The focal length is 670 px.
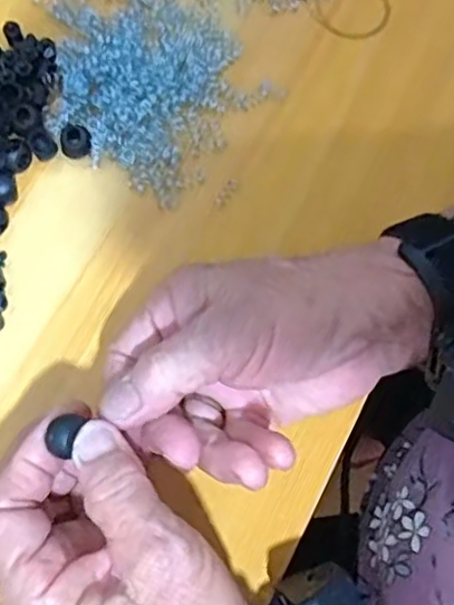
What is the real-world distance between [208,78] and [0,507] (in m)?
0.248

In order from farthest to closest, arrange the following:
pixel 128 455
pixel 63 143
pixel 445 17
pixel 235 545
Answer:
pixel 445 17, pixel 63 143, pixel 235 545, pixel 128 455

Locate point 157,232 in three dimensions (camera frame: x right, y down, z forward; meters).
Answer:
(-0.036, -0.037, 0.353)

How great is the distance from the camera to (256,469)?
263mm

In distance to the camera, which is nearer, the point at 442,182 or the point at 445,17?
the point at 442,182

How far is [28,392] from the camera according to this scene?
0.332 m

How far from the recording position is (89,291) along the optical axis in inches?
13.60

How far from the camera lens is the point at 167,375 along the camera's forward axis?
266 millimetres

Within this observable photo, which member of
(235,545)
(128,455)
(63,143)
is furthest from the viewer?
(63,143)

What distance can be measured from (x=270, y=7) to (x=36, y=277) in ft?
0.684

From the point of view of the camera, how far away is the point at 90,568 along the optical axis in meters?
0.248

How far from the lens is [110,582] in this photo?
24.8 cm

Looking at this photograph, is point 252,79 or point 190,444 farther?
point 252,79

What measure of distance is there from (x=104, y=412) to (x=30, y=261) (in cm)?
11.6

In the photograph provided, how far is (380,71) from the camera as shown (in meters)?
0.395

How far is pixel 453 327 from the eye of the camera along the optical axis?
280 millimetres

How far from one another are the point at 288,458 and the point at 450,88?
252mm

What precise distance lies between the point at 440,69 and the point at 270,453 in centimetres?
26.3

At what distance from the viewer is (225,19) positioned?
0.392 meters

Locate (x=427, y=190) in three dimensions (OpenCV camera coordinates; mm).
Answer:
(108, -61, 369)

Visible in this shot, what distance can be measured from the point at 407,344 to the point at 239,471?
91mm

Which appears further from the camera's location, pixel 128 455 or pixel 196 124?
pixel 196 124

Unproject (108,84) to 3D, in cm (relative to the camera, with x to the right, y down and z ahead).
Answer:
(-6.4, -11.7, 36.0)
